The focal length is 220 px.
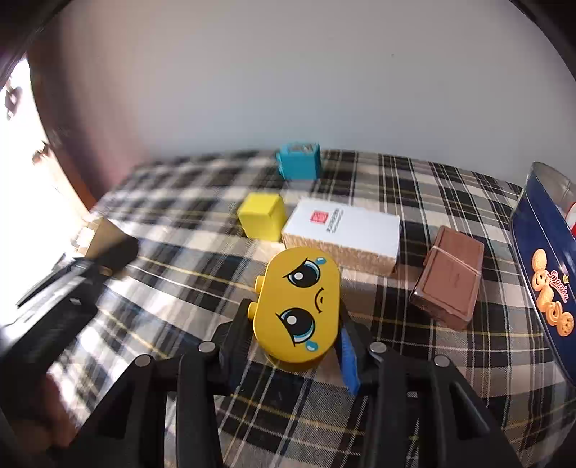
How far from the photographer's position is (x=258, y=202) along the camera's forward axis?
17.6cm

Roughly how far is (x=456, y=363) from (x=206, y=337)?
0.160m

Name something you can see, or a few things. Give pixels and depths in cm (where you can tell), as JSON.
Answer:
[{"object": "brown block", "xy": [448, 280], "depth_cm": 11.4}, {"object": "white box", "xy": [344, 234], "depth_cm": 14.3}, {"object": "yellow cube", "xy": [261, 220], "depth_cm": 17.2}, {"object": "blue cookie tin", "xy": [539, 273]}, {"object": "teal block", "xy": [298, 160], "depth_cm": 23.3}]

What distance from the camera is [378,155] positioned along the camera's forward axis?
0.268 metres

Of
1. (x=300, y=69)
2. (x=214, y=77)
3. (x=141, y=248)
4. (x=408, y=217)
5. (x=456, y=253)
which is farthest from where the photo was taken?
(x=214, y=77)

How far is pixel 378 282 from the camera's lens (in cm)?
14.1

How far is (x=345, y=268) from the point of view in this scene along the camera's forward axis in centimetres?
15.2

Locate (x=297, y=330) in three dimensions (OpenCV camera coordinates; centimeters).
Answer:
(0.3, 3.7, 9.3)

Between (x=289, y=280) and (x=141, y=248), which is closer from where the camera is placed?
(x=289, y=280)

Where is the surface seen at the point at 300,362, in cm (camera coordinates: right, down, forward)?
(0.4, 4.9, 8.5)

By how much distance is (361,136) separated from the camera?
271mm

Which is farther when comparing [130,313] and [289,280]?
[130,313]

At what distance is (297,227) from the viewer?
0.154 meters

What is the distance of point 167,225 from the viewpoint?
0.729 feet

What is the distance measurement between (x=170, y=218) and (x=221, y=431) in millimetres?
224

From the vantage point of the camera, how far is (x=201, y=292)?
0.154 metres

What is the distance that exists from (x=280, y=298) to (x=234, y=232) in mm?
109

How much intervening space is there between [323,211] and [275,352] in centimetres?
10.6
